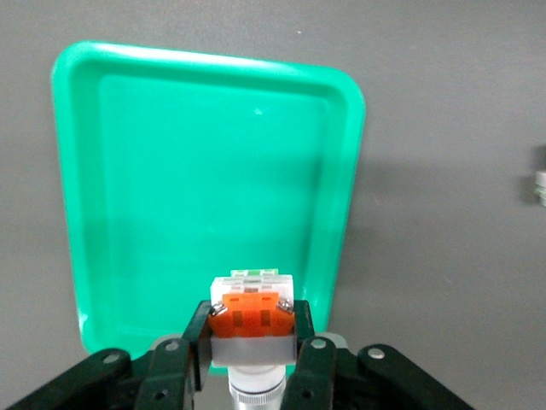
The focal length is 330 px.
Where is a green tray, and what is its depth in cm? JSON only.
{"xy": [207, 166], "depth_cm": 32.6}
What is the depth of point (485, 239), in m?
0.36
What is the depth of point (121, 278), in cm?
36.6
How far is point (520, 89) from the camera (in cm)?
30.6
